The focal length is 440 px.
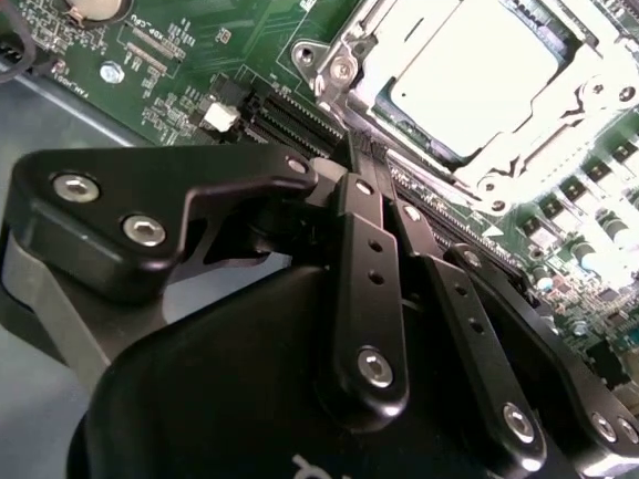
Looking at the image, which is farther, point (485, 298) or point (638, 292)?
point (638, 292)

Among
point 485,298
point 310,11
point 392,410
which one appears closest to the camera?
point 392,410

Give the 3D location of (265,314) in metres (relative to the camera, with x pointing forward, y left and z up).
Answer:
(0.078, 0.010, -0.013)

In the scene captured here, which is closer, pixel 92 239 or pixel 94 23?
pixel 92 239

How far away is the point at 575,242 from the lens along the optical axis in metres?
0.185

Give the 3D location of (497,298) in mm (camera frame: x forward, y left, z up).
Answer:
(116, -47, -16)

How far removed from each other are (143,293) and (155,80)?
112 millimetres

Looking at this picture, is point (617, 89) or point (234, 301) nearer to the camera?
point (234, 301)

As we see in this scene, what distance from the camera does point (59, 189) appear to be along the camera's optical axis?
0.072 metres

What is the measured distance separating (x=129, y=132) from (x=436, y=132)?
11.6 centimetres

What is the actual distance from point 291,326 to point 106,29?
132 millimetres

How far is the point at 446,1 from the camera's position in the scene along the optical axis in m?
0.131

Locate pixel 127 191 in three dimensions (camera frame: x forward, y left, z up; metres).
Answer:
(0.080, 0.035, 0.009)

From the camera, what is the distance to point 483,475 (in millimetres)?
70

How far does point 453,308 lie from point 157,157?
0.230 ft

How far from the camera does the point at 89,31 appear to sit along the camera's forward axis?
0.151 m

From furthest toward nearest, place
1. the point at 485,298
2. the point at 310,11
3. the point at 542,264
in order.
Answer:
the point at 542,264, the point at 310,11, the point at 485,298

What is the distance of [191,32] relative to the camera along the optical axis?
0.149m

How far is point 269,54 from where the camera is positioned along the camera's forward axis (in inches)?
5.94

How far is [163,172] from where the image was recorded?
8.9 cm

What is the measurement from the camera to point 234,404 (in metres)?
0.061

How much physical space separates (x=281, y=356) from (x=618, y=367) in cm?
20.1

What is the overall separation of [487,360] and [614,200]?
129 millimetres
